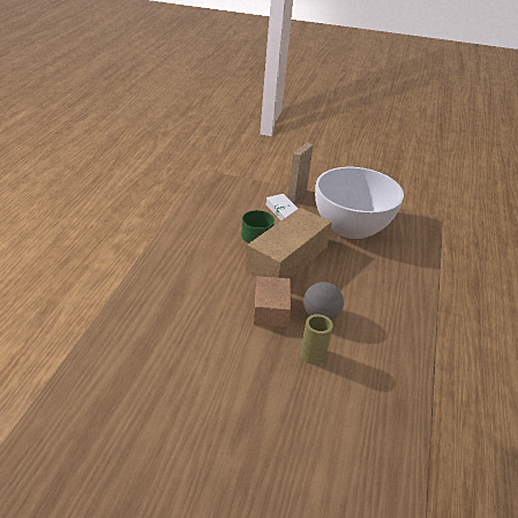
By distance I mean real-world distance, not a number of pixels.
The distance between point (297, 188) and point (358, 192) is 13.0 cm.
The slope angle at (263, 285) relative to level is 1°.
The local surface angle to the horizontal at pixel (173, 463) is 0°.
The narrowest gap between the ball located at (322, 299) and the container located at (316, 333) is 3.9 cm.
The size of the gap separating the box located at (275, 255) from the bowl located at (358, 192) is 1.4 cm.
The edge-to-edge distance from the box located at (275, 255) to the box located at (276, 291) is 1.7 cm.
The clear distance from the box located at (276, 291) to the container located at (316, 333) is 4.9 cm.
